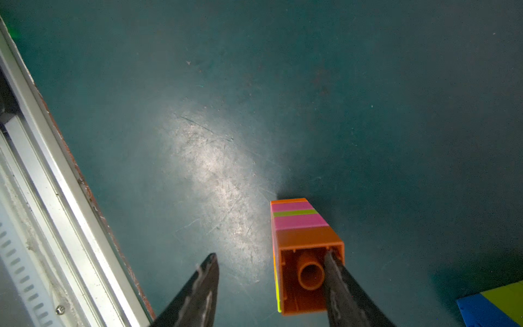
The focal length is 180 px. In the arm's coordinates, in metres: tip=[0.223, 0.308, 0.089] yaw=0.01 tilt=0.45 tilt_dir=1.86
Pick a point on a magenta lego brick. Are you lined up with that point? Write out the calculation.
Magenta lego brick: at (304, 220)
Going straight down, the gripper lands at: (279, 214)
Offset right in the image ≈ 0.019 m
Offset up in the image ≈ 0.013 m, ignoring height (the point only appears below the landing spot because of the viewpoint)
Image right, in the arm's axes = (cos(yaw), sin(yaw)) = (cos(0.01), sin(0.01)) = (1.000, 0.010)
Image up, in the arm's axes = (-sin(yaw), cos(yaw)) = (-0.010, 1.000)
Move = offset right × image right + offset up × image up = 0.019 × (1.000, 0.010) + 0.013 × (-0.010, 1.000) = (0.019, 0.013) m
Target = tip + move = (0.223, 0.308) + (0.019, 0.013) = (0.242, 0.321) m
Distance to move = √(0.019² + 0.013²) = 0.023 m
Lined up (within 0.02 m)? 0.023 ≥ 0.02, so no
